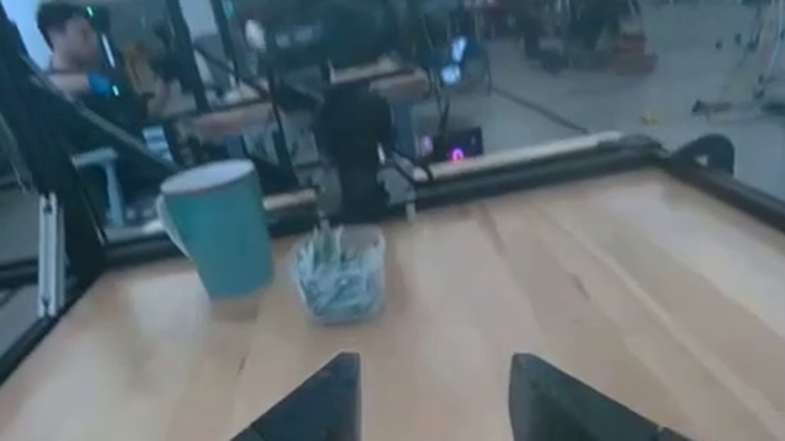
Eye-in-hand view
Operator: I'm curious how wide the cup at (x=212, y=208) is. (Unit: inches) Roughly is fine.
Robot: 4 in
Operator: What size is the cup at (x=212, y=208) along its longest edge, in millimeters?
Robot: 145 mm
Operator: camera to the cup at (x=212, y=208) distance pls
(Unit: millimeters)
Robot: 555 mm
